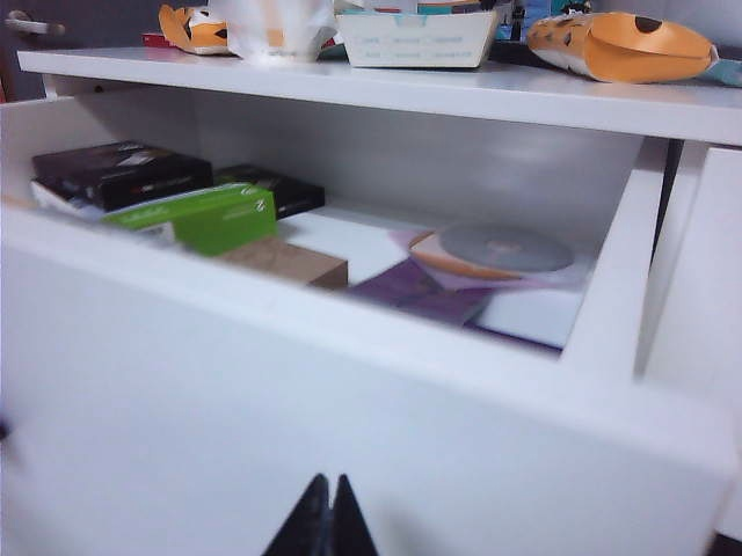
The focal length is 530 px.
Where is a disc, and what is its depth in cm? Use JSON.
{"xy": [503, 248], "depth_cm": 46.8}
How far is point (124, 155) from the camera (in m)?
0.48
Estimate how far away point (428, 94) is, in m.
0.34
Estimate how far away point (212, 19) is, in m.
0.48
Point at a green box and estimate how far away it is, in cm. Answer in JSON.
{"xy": [215, 220], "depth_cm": 42.5}
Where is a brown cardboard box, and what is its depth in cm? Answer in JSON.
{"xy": [271, 255], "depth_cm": 39.0}
